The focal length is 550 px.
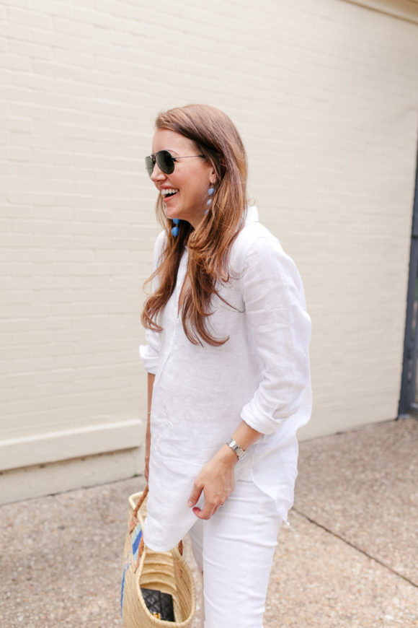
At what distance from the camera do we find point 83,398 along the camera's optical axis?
149 inches

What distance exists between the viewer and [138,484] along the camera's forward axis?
12.8 feet

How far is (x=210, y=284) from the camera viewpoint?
149 cm

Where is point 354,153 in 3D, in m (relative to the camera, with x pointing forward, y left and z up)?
(4.79, -1.26, 1.39)

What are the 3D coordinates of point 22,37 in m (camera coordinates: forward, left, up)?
(3.26, 1.10, 1.63)

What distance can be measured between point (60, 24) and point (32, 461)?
273cm

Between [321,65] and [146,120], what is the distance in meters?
1.68

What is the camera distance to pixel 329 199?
471 centimetres

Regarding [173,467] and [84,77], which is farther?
[84,77]

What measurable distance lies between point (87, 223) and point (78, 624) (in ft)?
7.53

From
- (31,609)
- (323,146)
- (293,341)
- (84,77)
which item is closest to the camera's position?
(293,341)

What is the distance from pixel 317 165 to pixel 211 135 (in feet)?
10.8

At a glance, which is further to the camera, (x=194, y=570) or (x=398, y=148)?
(x=398, y=148)

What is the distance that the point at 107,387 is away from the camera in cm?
386

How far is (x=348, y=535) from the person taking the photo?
3.31 m

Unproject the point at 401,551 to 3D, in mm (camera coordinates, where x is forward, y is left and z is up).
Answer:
(3162, -1095, -1354)

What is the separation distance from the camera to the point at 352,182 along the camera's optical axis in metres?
4.82

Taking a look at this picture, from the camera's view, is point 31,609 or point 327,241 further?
point 327,241

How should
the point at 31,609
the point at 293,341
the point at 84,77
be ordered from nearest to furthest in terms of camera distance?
the point at 293,341
the point at 31,609
the point at 84,77

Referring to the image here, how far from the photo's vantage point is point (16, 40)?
3254 millimetres

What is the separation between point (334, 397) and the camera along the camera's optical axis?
5.05 metres

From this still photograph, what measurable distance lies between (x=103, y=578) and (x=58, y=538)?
1.60 ft

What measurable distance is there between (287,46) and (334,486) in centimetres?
331
